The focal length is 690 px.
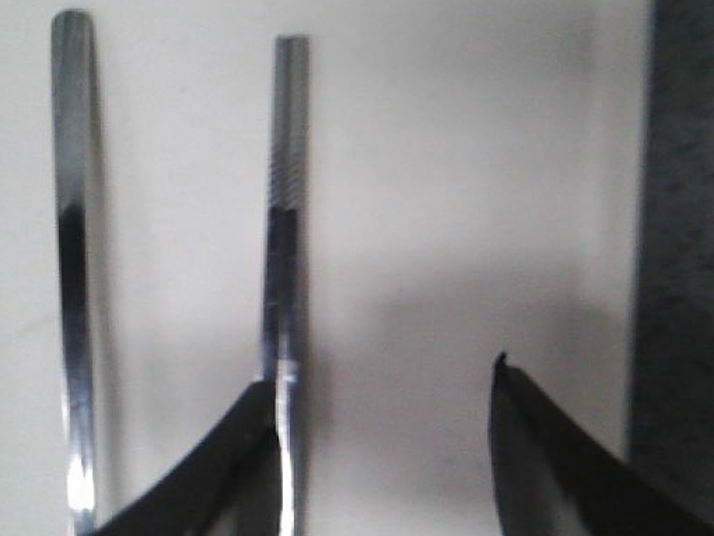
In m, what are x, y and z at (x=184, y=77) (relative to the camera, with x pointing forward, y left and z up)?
(0.167, 0.042, 0.046)

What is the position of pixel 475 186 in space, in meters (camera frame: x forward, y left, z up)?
(0.161, -0.028, 0.019)

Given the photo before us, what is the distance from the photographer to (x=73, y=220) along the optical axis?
0.167 metres

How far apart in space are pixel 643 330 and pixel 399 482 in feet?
0.219

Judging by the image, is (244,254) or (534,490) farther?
(244,254)

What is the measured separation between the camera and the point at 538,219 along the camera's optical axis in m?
0.160

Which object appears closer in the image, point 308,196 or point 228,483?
point 228,483

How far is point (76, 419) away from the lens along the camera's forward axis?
0.561ft

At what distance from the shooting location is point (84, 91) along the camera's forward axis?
0.168 meters

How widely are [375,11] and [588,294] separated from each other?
0.083 meters

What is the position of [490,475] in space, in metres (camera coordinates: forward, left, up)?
(0.162, -0.031, -0.048)

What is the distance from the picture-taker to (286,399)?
164 mm

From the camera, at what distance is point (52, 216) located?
0.171 m

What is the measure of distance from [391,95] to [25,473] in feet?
0.416

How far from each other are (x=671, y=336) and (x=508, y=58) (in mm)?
75

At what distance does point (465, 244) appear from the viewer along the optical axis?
16.2cm

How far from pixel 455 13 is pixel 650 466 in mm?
115

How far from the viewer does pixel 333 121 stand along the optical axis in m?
0.164

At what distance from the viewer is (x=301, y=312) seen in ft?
0.545

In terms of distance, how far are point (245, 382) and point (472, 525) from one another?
6.2 centimetres

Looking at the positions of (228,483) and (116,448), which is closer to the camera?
(228,483)
